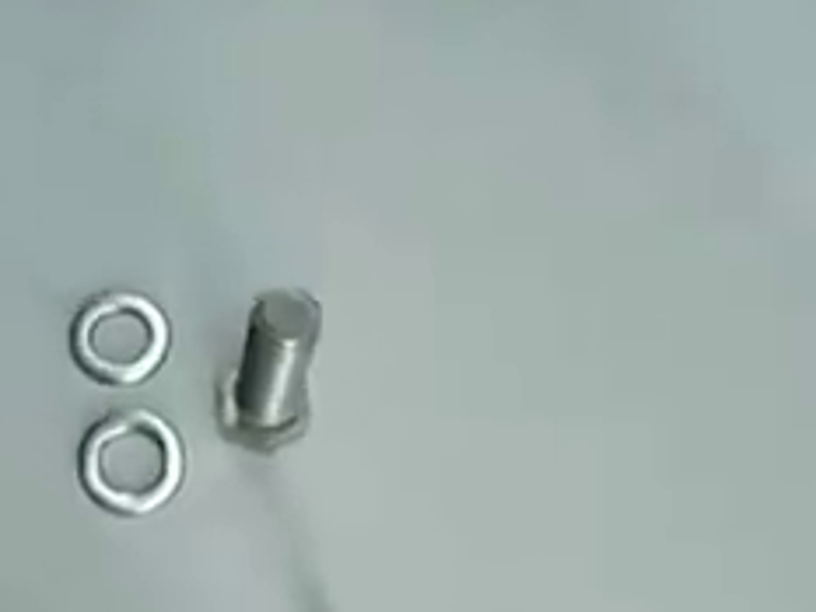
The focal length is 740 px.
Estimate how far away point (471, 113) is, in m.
0.337
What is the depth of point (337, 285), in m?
0.283
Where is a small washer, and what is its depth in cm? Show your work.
Location: (120, 306)
Opposite edges: (71, 339), (169, 339)
Apparent size = 169 - 71 = 98 px
Physical size ≈ 3.6 cm
Depth = focal length × physical size / apparent size = 740 × 3.6 / 98 = 27.2 cm
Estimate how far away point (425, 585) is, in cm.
24.3
